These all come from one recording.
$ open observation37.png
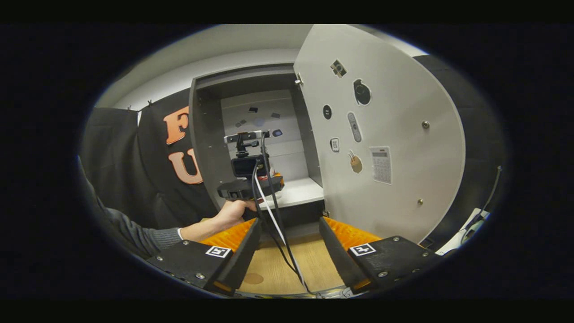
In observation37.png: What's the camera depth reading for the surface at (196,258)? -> ~4.6 cm
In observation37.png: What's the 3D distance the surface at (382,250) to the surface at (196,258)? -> ~9.6 cm
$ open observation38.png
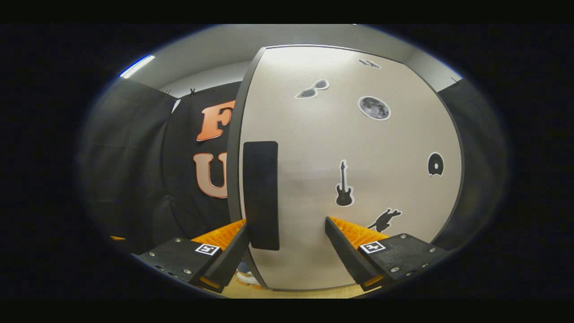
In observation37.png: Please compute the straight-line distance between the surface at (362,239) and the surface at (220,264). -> ~8.8 cm
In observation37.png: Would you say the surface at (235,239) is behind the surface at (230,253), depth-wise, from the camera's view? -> Yes
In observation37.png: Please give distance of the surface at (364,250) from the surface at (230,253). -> ~7.3 cm
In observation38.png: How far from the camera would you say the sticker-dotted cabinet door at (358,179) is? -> ~14.1 cm
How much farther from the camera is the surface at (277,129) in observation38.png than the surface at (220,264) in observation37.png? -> 10.7 cm
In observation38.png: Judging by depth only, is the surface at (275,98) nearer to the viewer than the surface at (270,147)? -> No
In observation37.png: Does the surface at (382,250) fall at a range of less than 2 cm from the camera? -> No
